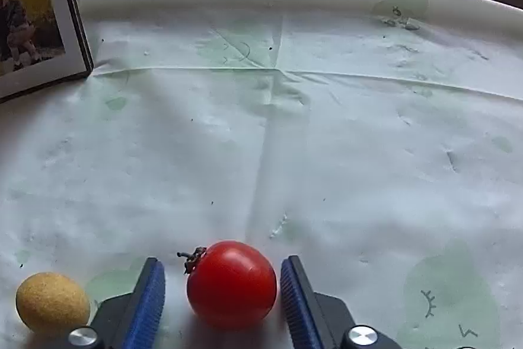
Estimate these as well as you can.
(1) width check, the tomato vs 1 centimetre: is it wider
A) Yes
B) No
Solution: A)
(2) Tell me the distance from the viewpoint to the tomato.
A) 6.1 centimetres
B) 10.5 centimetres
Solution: B)
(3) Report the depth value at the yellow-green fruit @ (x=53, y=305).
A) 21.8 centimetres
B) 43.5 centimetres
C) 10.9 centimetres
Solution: C)
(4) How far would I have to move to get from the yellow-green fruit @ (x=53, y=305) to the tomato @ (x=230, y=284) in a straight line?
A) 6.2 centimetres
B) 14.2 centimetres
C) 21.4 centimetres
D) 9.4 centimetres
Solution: A)
